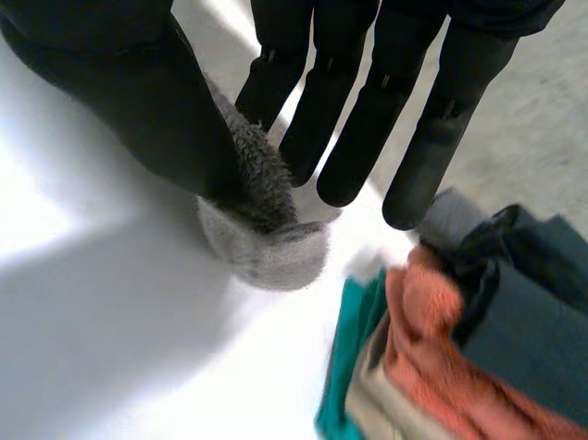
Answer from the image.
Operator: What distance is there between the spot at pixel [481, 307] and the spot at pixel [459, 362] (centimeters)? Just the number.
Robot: 3.4
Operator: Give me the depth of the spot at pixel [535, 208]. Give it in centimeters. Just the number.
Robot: 54.1
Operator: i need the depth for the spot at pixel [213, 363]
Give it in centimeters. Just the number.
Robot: 20.7
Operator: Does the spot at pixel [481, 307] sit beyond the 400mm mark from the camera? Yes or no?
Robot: no
